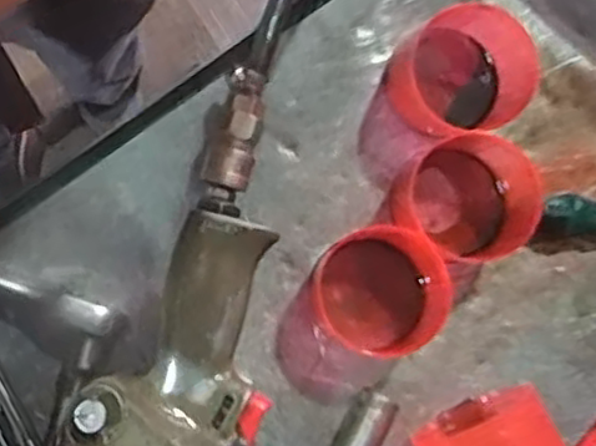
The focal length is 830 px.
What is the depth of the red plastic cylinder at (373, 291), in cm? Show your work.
Opposite edges: (308, 291), (454, 291)
Real span ≈ 7.7 cm
Span in pixels = 454 − 308 = 146 px
Depth = focal length × real span ÷ span in pixels = 830 × 7.7 ÷ 146 = 43.8 cm
